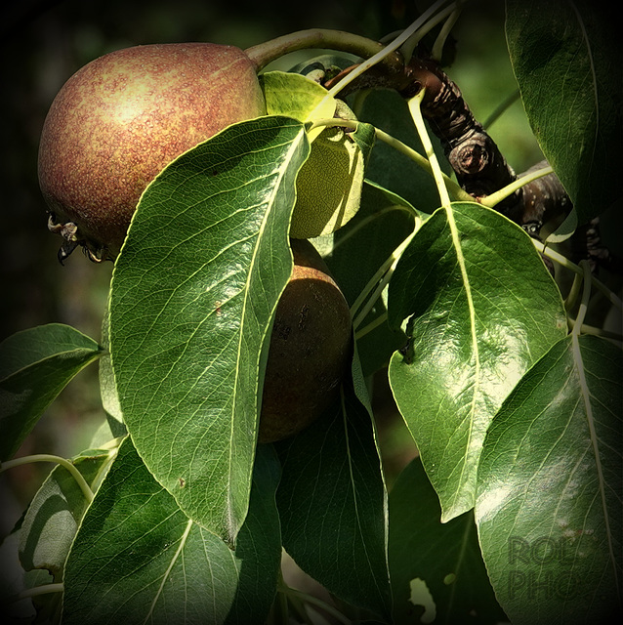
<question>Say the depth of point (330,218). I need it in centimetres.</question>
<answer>29.4</answer>
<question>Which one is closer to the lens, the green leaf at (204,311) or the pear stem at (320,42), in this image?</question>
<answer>green leaf</answer>
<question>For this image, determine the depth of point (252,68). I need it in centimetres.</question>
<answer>28.5</answer>
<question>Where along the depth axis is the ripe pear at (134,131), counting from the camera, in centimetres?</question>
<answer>26.7</answer>
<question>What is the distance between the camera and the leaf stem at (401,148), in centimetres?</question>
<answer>30.4</answer>
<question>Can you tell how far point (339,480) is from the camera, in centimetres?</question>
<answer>30.9</answer>
